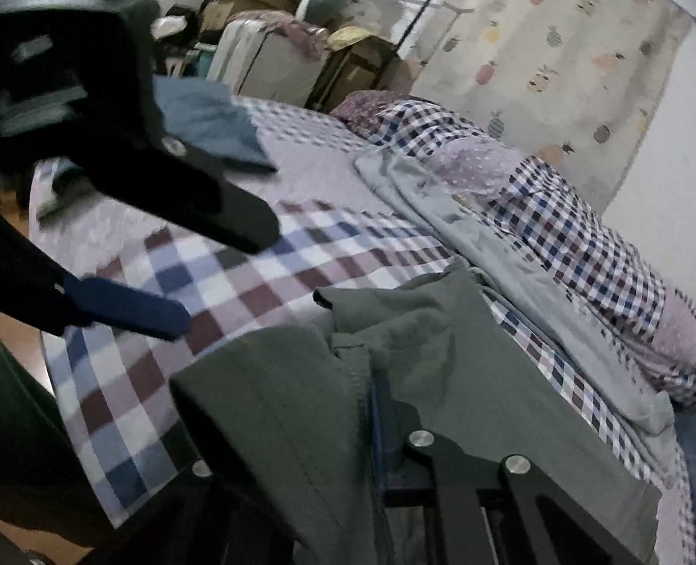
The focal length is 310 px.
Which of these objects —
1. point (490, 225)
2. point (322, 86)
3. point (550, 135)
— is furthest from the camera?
point (322, 86)

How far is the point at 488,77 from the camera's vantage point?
3.726ft

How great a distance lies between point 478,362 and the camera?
0.218 m

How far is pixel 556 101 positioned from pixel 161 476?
64.09 inches

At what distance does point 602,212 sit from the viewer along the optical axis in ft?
3.285

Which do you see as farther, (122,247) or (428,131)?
(428,131)

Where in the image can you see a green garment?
(466, 376)

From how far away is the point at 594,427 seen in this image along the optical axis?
0.969 ft

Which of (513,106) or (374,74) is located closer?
(513,106)

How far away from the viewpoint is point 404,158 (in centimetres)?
60.7

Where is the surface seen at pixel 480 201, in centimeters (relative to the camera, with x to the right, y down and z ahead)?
(37.9, -23.6, 83.0)

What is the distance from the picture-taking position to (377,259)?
0.317m

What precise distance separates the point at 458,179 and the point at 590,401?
71.1 cm

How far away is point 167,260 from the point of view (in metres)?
0.214

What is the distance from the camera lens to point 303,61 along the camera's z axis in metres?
1.087

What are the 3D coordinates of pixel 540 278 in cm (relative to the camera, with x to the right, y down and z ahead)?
(43.0, -1.4, 61.0)

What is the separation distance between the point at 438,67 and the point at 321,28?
0.625m

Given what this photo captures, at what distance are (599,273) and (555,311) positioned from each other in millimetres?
394

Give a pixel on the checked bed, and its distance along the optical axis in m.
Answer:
[222,280], 0.218 m
